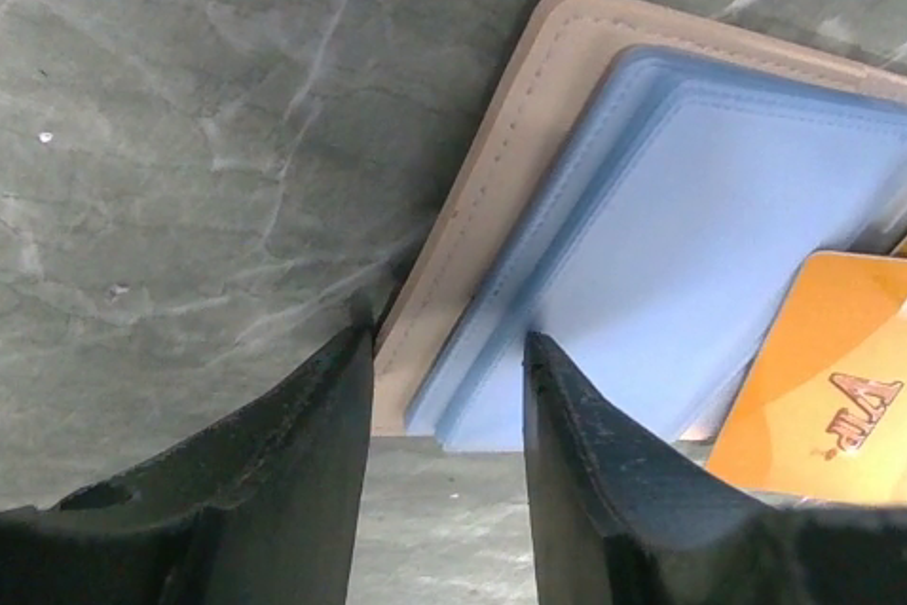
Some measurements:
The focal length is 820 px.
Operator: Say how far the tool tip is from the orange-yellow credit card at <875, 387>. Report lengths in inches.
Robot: 3.9 inches
